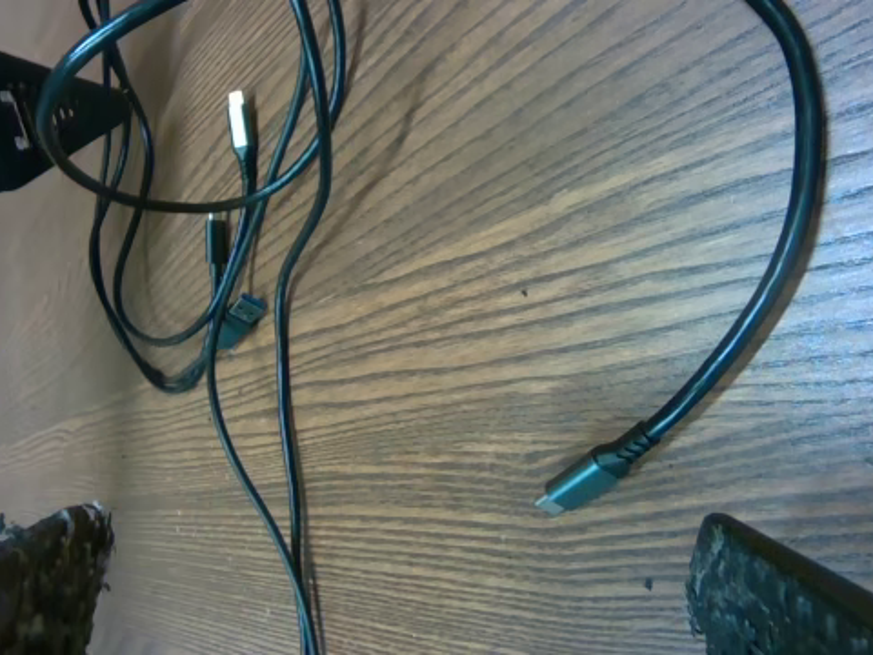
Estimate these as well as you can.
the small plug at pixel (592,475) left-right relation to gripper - right
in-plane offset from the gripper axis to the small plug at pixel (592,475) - 5.0 cm to the right; 3.4 cm down
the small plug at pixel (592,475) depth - 16.2 cm
